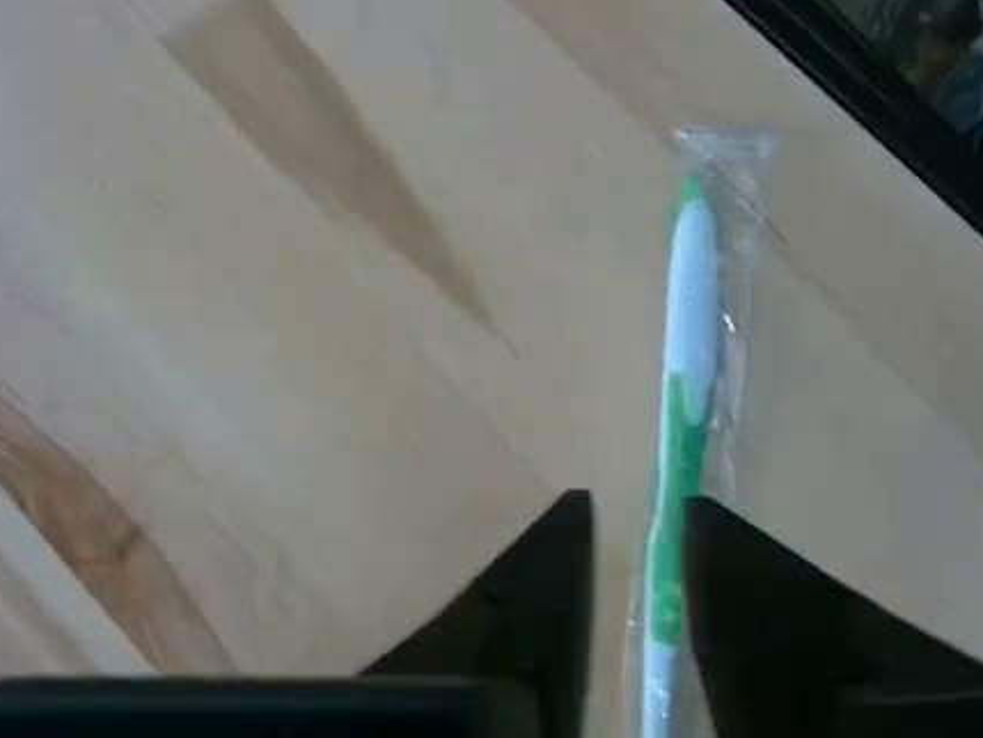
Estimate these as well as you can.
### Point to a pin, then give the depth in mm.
I don't see any pin in this image.

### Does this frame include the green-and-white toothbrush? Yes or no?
yes

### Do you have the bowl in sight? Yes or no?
no

